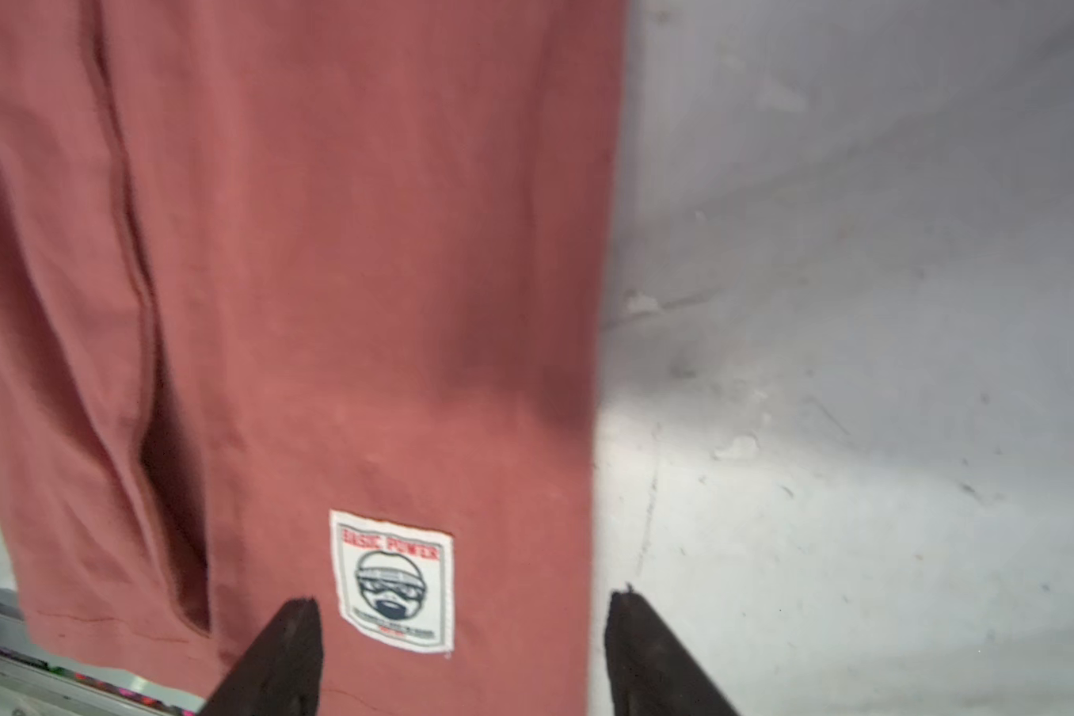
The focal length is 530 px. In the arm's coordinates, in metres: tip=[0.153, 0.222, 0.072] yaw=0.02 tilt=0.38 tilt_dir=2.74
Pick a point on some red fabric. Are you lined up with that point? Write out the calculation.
Red fabric: at (242, 97)
Where the gripper would land: (522, 460)
Gap right in the picture ≈ -0.071 m
Gap up in the picture ≈ 0.085 m
Picture right, in the arm's axes = (cos(yaw), sin(yaw)) = (cos(0.02), sin(0.02)) = (1.000, 0.020)
Picture up, in the arm's axes = (-sin(yaw), cos(yaw)) = (-0.020, 1.000)
Move = gap right × picture right + gap up × picture up = -0.071 × (1.000, 0.020) + 0.085 × (-0.020, 1.000) = (-0.073, 0.084) m
New position = tip + move = (0.153, 0.222) + (-0.073, 0.084) = (0.080, 0.306) m
Distance to move = √((-0.073)² + 0.084²) = 0.111 m
Lined up (within 0.02 m)? 0.111 ≥ 0.02, so no
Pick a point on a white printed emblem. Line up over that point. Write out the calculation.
White printed emblem: at (390, 559)
Where the gripper would land: (522, 460)
Gap right in the picture ≈ -0.039 m
Gap up in the picture ≈ -0.037 m
Picture right, in the arm's axes = (cos(yaw), sin(yaw)) = (cos(0.02), sin(0.02)) = (1.000, 0.020)
Picture up, in the arm's axes = (-sin(yaw), cos(yaw)) = (-0.020, 1.000)
Move = gap right × picture right + gap up × picture up = -0.039 × (1.000, 0.020) + (-0.037) × (-0.020, 1.000) = (-0.038, -0.038) m
New position = tip + move = (0.153, 0.222) + (-0.038, -0.038) = (0.115, 0.184) m
Distance to move = √((-0.038)² + (-0.038)²) = 0.054 m
Lined up before the move (within 0.02 m)? 0.054 ≥ 0.02, so no
